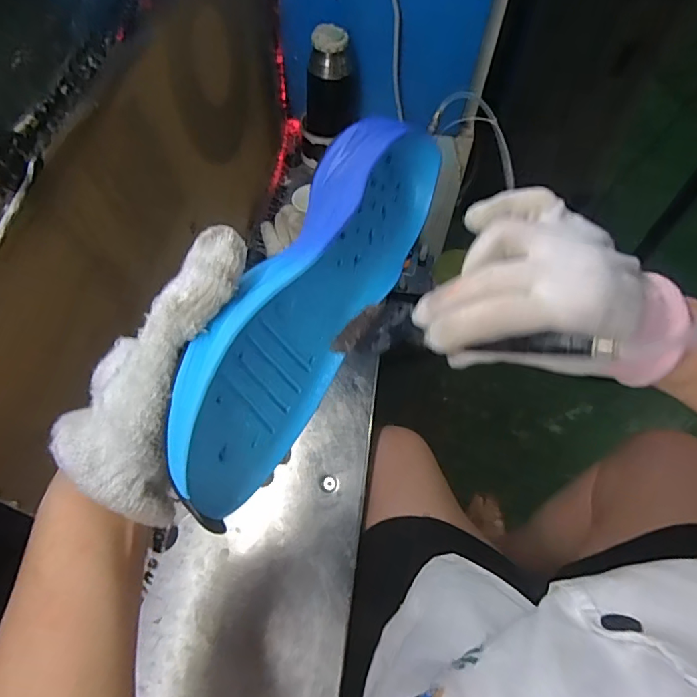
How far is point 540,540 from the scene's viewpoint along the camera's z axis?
2.339 ft

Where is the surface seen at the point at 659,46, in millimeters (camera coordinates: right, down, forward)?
(922, -894, 1457)

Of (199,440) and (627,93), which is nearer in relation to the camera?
(199,440)

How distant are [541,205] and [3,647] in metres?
0.33

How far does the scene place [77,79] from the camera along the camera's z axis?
317mm

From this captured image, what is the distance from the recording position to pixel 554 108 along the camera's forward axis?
5.230 ft

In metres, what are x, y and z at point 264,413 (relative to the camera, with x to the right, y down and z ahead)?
(-0.047, 0.036, 0.276)

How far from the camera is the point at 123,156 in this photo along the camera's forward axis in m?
0.38

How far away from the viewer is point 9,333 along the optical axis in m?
0.29

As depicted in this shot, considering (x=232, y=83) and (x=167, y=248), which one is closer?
(x=167, y=248)

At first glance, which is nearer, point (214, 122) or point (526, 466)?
point (214, 122)

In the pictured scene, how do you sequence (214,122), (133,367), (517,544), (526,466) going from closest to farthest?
(133,367)
(214,122)
(517,544)
(526,466)

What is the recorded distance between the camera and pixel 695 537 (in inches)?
19.93

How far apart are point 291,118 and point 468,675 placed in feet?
2.54

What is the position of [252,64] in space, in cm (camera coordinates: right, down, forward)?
(-11.5, -34.2, 59.0)

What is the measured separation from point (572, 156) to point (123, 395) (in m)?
1.88

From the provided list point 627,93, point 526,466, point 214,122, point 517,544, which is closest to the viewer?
point 214,122

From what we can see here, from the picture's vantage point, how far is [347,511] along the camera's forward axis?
50.6 centimetres

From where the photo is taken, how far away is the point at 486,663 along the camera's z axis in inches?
9.32

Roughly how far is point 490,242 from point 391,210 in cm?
9.3

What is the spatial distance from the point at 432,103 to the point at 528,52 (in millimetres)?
941

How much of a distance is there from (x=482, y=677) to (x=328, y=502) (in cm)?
29.3

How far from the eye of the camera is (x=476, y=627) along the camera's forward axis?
0.34 metres
